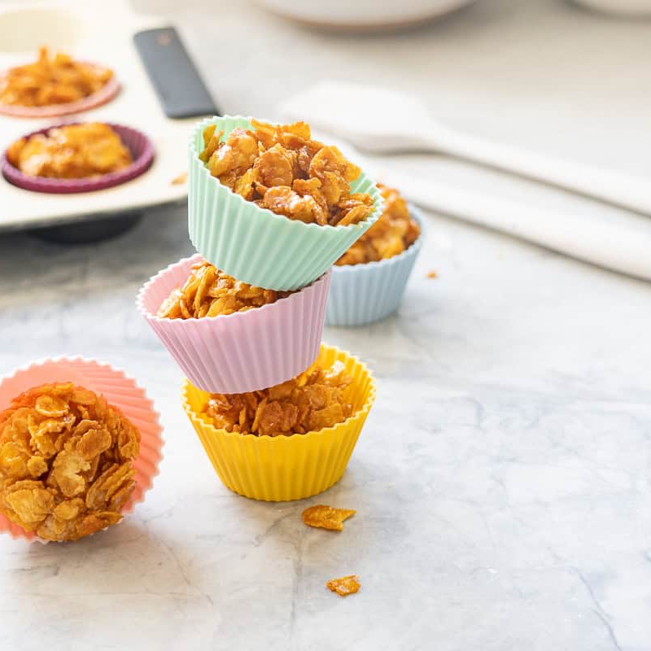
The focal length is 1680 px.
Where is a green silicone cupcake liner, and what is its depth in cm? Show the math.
Location: (262, 229)
Edge pixels: (187, 194), (336, 259)
Size in the image = √((336 - 187)² + (259 - 194)²) = 163 px
Real size ≈ 5.4 cm
Depth = focal length · real size / size in the image = 1680 · 5.4 / 163 = 55.7 cm
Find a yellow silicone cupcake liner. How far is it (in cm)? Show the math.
Location: (285, 452)
Edge pixels: (213, 465), (373, 405)
Size in the image = √((373 - 213)² + (465 - 405)²) = 171 px
Real size ≈ 6.1 cm
Depth = focal length · real size / size in the image = 1680 · 6.1 / 171 = 59.9 cm
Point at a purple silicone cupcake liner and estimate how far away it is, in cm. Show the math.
Location: (86, 185)
Edge pixels: (6, 179), (152, 151)
Size in the image = √((152 - 6)² + (179 - 151)²) = 149 px
Real size ≈ 6.6 cm
Depth = focal length · real size / size in the image = 1680 · 6.6 / 149 = 74.4 cm
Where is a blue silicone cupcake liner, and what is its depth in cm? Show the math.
Location: (372, 285)
Edge pixels: (327, 324), (426, 231)
Size in the image = √((426 - 327)² + (324 - 231)²) = 136 px
Real size ≈ 5.6 cm
Depth = focal length · real size / size in the image = 1680 · 5.6 / 136 = 69.2 cm
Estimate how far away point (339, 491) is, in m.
0.61
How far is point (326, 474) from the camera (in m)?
0.61
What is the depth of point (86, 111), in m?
0.81
